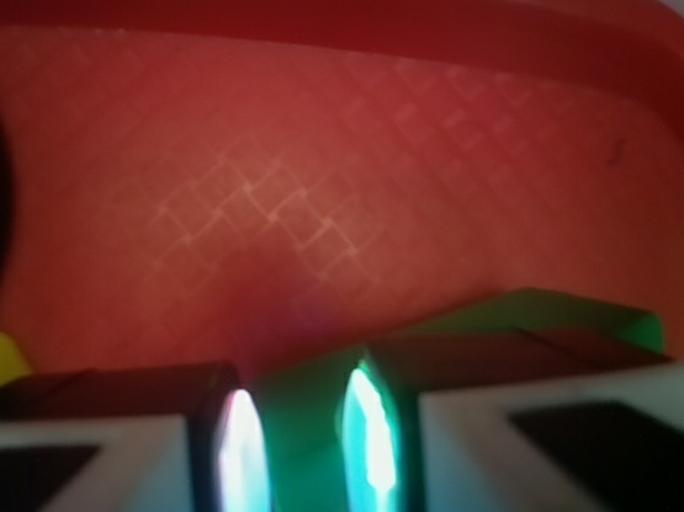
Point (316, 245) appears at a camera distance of 8.6 centimeters.
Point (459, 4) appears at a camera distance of 8.0 centimeters.
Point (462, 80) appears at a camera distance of 9.1 centimeters.
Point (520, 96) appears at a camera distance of 9.3 centimeters.
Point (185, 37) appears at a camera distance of 8.0 centimeters.
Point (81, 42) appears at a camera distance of 7.6 centimeters.
